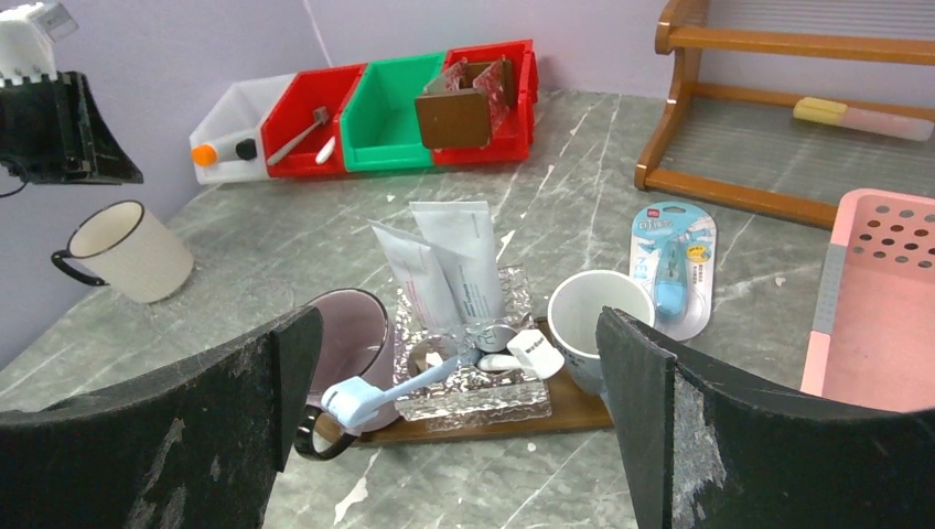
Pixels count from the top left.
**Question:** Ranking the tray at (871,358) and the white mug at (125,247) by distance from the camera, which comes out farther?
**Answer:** white mug

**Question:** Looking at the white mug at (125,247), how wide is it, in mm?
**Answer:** 125

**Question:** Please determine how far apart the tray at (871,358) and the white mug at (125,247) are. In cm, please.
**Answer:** 72.2

